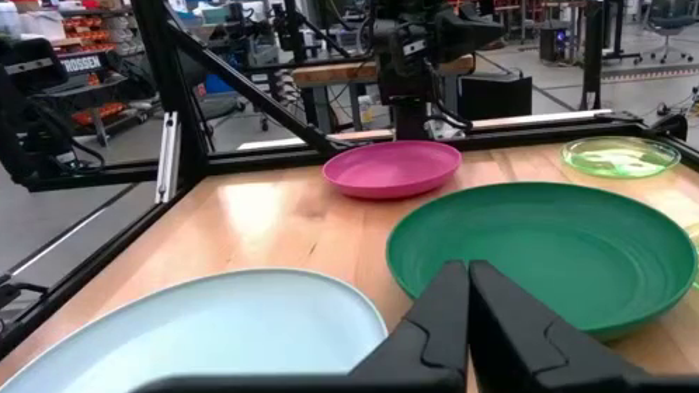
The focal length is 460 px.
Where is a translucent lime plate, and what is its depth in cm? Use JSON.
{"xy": [614, 156], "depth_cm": 64.8}
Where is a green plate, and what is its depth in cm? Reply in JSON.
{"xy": [590, 249], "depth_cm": 43.0}
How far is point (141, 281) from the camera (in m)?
0.457
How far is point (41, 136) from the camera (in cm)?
69.0
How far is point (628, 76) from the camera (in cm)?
492.2
